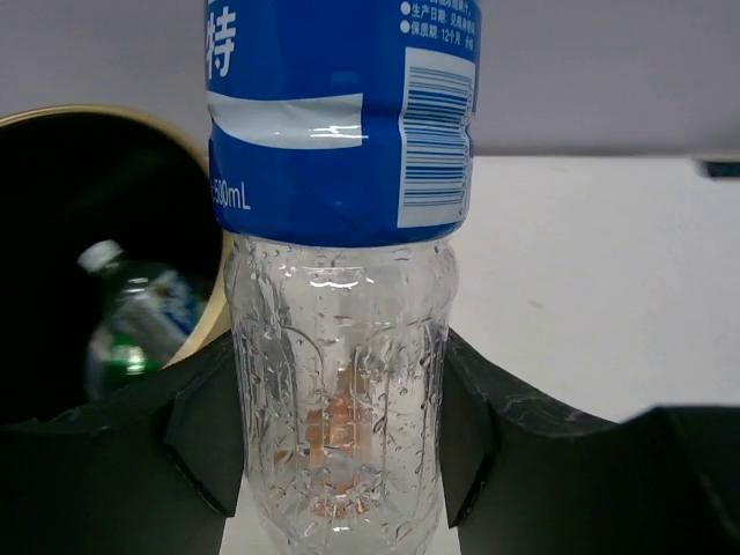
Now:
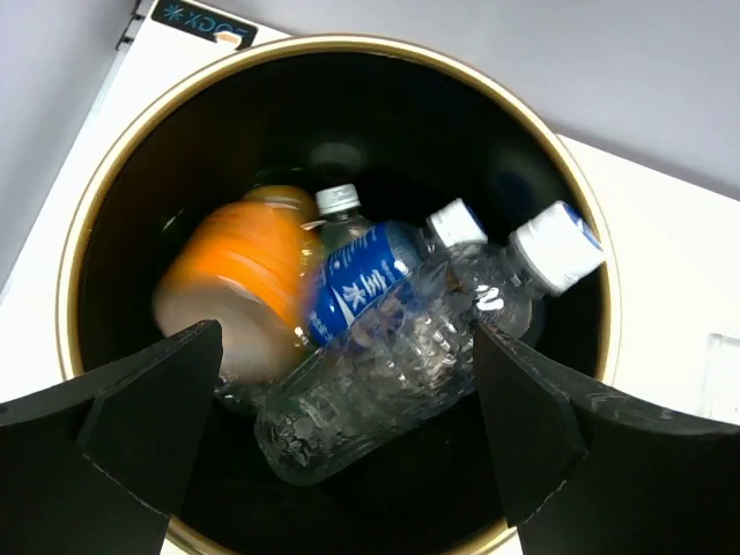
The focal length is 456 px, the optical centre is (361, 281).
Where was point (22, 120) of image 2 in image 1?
out of view
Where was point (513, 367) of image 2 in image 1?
on the gripper
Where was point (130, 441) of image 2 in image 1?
on the gripper
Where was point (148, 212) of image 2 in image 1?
out of view
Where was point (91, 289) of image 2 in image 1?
out of view
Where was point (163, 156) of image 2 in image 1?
out of view
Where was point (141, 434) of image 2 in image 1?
on the gripper
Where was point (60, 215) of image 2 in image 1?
out of view
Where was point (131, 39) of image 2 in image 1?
out of view
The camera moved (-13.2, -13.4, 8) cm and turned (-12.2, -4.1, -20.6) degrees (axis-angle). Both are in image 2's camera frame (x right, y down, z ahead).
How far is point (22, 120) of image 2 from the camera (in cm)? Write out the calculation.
Match in image 1: out of view, so can't triangulate
Depth by eye: about 41.6 cm
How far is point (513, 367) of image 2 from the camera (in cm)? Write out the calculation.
Match in image 1: it moves with the camera, so can't triangulate
Depth by eye: about 10.6 cm
